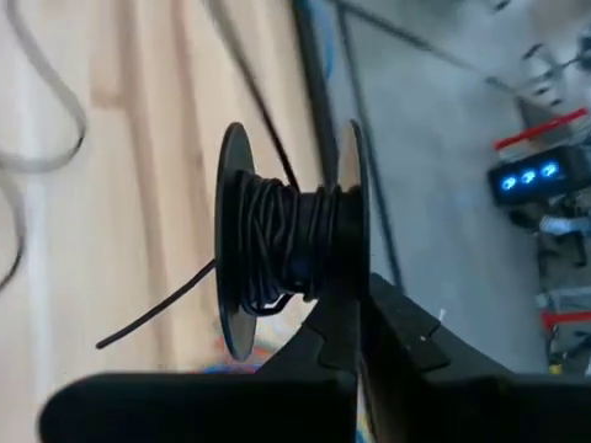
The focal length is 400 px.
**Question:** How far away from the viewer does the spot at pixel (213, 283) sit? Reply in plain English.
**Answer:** 0.34 m.

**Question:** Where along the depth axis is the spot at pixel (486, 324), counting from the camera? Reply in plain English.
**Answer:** Approximately 2.17 m.

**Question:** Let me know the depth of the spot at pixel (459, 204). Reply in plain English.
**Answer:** It's roughly 2.29 m from the lens.

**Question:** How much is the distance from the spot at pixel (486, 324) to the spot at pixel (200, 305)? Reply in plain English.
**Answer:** My estimate is 2.23 m.

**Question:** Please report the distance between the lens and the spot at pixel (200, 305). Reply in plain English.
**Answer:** About 0.32 m.

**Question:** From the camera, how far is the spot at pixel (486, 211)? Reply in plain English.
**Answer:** Looks like 2.49 m.

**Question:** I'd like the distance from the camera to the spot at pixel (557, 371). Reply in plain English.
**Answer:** Close to 2.54 m.

